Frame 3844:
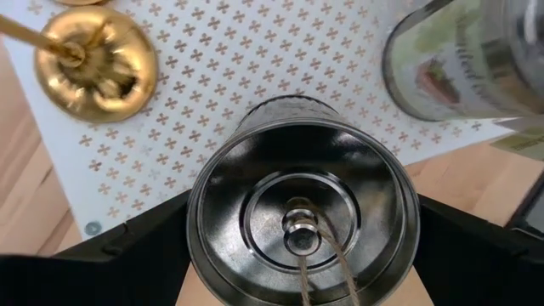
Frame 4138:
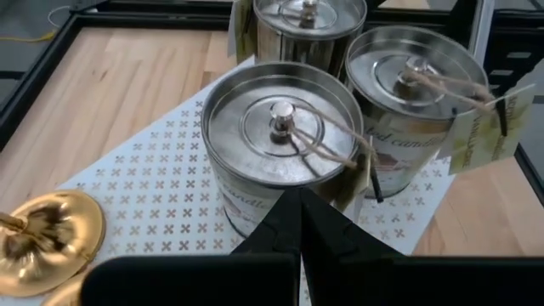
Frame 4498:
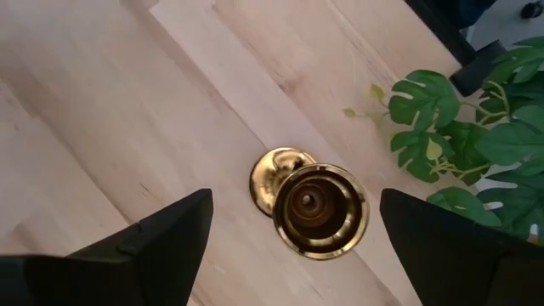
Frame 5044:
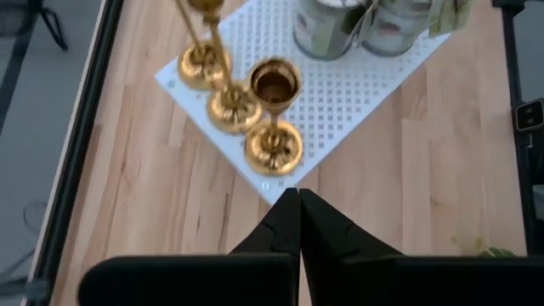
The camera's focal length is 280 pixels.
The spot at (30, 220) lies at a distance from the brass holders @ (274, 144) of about 61.0 inches.
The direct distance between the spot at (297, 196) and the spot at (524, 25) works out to 27.1 inches.
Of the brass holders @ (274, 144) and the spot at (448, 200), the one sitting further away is the spot at (448, 200).
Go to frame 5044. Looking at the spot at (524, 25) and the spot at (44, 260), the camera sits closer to the spot at (44, 260).
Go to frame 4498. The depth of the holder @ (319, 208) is 4.3 inches.
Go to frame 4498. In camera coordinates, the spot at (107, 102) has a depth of 9.9 inches.
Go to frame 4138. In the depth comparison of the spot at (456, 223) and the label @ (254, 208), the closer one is the label @ (254, 208).
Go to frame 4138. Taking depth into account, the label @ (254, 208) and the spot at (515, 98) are 5.2 inches apart.
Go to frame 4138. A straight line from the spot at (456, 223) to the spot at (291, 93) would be 12.6 inches long.
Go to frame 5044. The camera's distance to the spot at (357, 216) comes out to 17.3 inches.
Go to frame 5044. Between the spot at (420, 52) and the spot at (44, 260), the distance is 23.9 inches.
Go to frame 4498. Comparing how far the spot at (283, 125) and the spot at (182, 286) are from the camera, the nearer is the spot at (182, 286).
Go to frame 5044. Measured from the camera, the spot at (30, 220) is 50.6 inches away.
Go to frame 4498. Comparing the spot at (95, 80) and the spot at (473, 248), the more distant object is the spot at (95, 80).
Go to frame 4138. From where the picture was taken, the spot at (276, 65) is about 5.7 inches away.
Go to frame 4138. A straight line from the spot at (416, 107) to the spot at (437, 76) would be 1.0 inches long.
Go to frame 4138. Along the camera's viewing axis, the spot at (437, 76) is 5.7 inches out.
